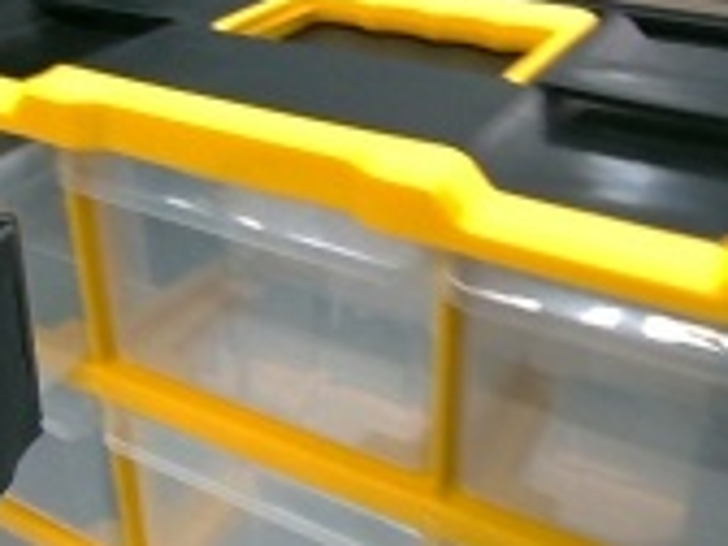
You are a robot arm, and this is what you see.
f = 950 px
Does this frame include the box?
yes
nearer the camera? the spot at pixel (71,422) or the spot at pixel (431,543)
spot at pixel (431,543)
